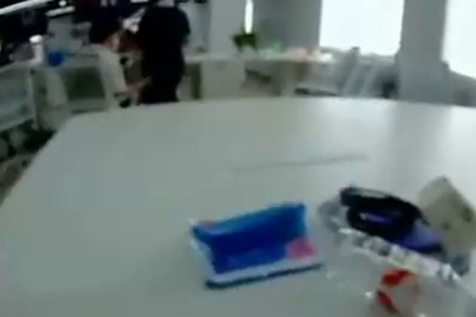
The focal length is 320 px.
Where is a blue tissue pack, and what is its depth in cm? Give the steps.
Location: (262, 244)
Edge pixels: (204, 257), (307, 234)
Apparent size = √((307 - 204)² + (257 - 234)²) = 106 px
Real size ≈ 11.9 cm
Depth = focal length × real size / apparent size = 320 × 11.9 / 106 = 35.9 cm
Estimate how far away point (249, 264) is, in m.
0.328
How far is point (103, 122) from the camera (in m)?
0.809
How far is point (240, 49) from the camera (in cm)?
338.1
